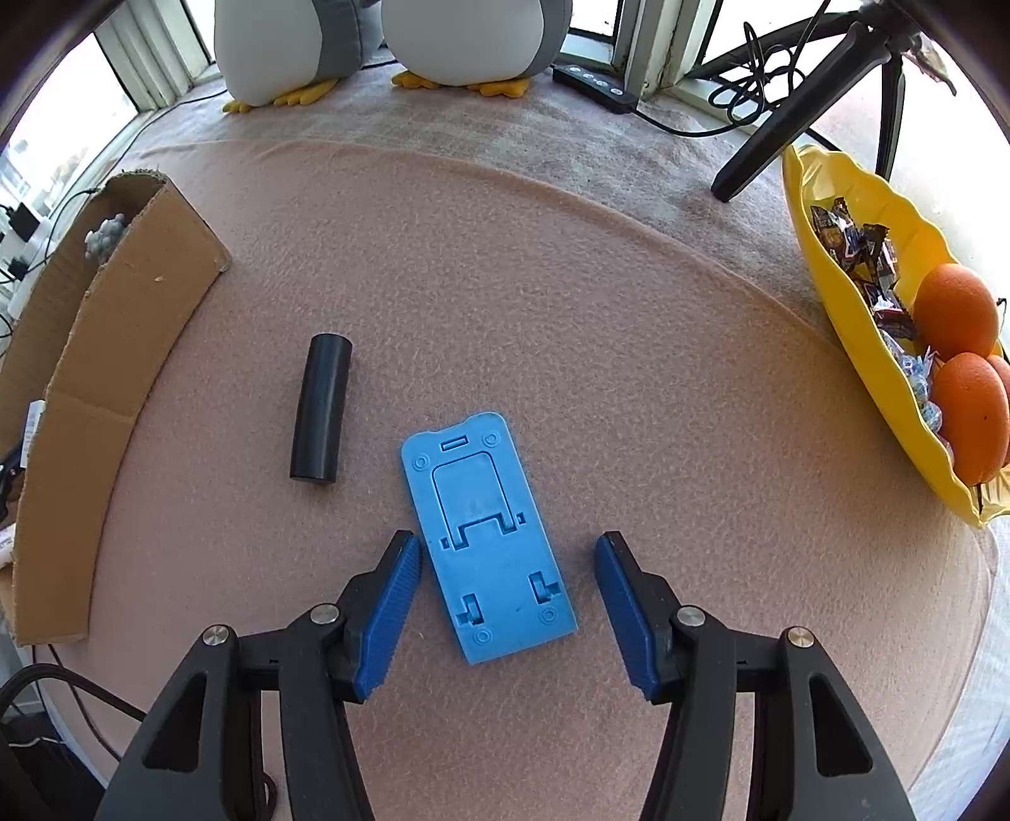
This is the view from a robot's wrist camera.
Where should a robot be, left or right of the black cylinder at (x=322, y=407), to push it away from the side edge of the picture it's nearest?
=> Left
Pulling the black cylinder at (x=322, y=407) to centre it in the picture: is the trailing edge its right or left side?
=> Left
